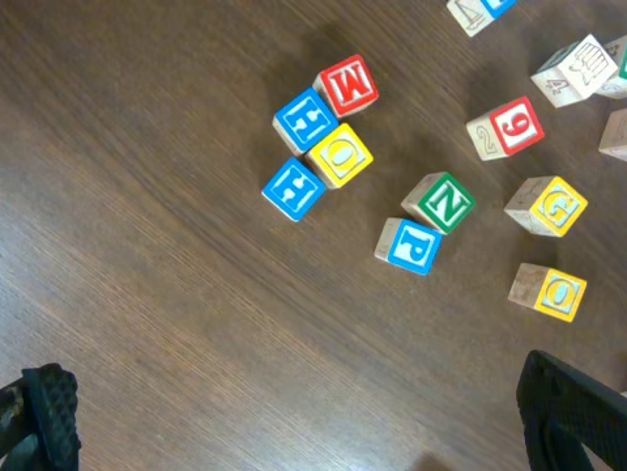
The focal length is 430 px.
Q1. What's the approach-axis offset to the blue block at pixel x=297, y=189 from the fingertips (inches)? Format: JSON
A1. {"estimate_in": 7.3}

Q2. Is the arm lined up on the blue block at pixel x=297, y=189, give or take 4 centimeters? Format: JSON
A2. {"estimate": true}

